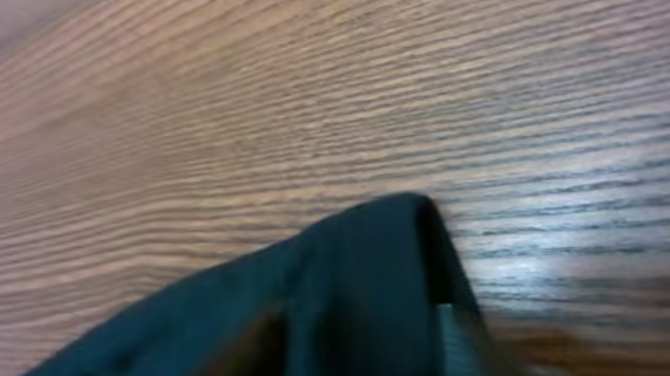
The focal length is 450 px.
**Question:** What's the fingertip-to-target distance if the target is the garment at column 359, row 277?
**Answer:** 20mm

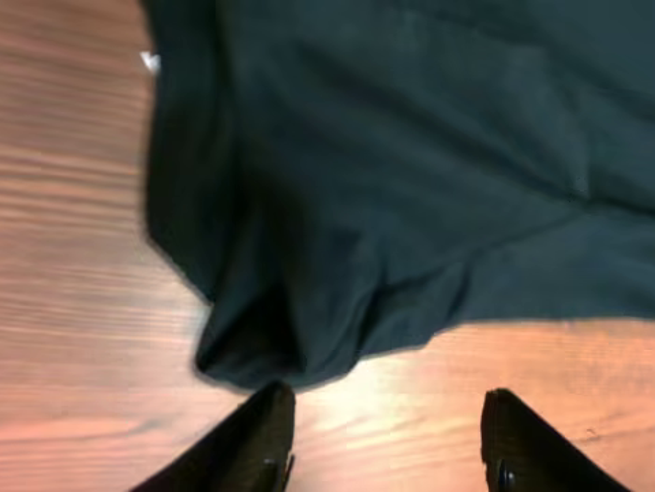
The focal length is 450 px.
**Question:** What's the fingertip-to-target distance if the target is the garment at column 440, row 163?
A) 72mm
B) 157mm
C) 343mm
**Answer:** B

